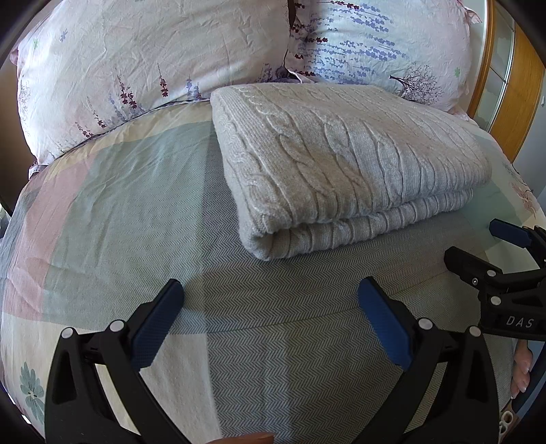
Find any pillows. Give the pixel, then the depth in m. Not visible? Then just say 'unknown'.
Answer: (137, 68), 0.172 m
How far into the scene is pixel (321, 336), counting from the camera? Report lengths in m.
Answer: Around 0.094 m.
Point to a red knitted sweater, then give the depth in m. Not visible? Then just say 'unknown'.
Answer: unknown
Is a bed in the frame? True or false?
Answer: true
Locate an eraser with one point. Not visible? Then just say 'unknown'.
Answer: unknown
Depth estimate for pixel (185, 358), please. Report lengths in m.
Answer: 0.085 m from the camera.
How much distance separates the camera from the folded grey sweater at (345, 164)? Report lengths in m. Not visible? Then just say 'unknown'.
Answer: The folded grey sweater at (345, 164) sits about 0.108 m away.
